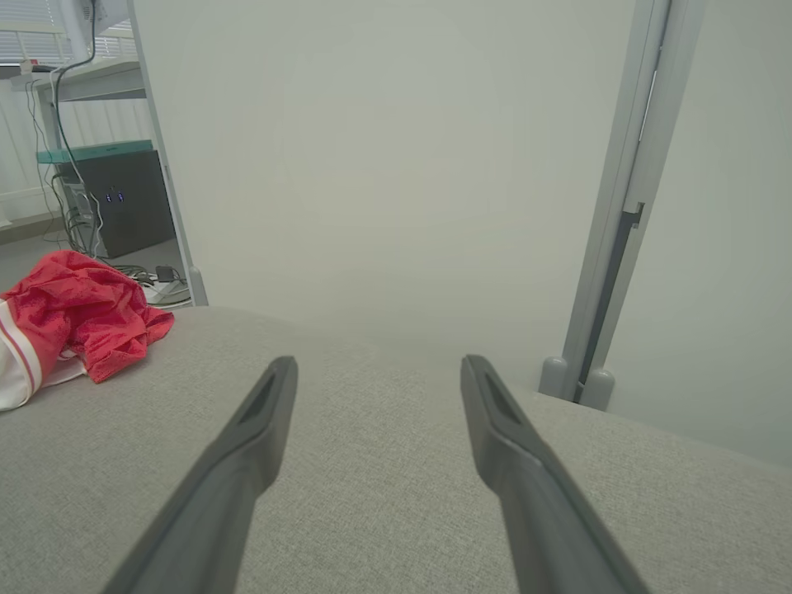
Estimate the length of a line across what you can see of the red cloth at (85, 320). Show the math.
Physical span ≈ 14.4 cm
Endpoints: (48, 254), (115, 373)
Apparent span = sqrt((115 - 48)^2 + (373 - 254)^2) = 137 px
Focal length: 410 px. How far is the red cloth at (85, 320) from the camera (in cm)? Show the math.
Distance = focal length * physical span / apparent span = 410 * 14.4 / 137 = 43.1 cm
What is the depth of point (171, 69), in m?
0.88
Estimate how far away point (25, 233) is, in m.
2.41
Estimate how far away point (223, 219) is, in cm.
100.3
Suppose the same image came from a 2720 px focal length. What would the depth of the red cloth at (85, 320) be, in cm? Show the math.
Distance = focal length * physical span / apparent span = 2720 * 14.4 / 137 = 285.9 cm
